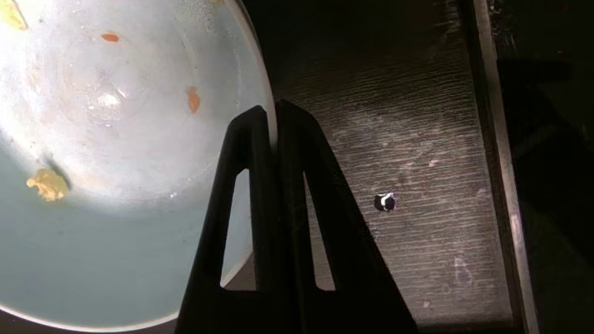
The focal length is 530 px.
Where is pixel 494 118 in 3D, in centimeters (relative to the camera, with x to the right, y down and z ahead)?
(5.9, -1.5, 17.0)

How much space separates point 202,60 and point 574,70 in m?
0.111

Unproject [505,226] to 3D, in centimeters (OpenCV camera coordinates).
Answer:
(6.6, 1.9, 18.2)

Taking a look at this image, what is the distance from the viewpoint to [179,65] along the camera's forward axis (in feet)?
0.562

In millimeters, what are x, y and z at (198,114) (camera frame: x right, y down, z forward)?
(-34, -18, 177)

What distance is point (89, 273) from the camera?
17.6 centimetres

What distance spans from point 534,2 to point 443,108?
0.039m

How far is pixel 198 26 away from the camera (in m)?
0.165

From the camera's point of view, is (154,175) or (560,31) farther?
(154,175)

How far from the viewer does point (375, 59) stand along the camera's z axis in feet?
0.562

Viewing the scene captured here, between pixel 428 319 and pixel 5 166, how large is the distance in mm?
164

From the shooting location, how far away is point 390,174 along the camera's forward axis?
7.18 inches

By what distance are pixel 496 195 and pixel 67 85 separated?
14.9cm

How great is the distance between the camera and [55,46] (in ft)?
0.564

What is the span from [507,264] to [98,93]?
15.1 centimetres

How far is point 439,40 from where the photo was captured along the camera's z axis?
6.54 inches

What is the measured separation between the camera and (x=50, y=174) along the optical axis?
0.617 ft

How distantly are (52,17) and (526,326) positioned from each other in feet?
0.630

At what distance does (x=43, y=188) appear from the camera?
187mm
